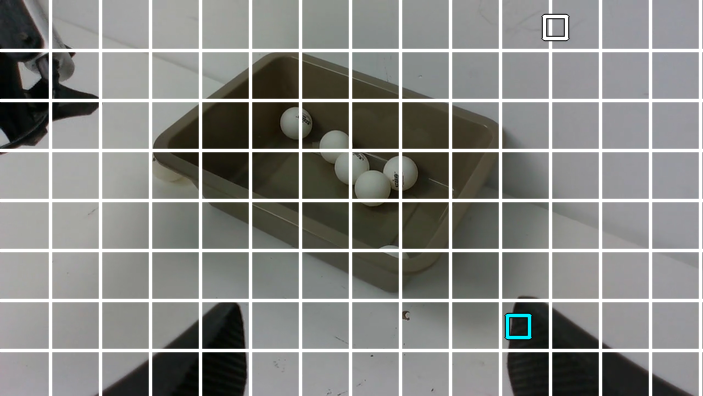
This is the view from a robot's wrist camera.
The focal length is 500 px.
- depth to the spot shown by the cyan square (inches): 4
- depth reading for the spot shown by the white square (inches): 18
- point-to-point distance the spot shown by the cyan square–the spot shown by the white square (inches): 16
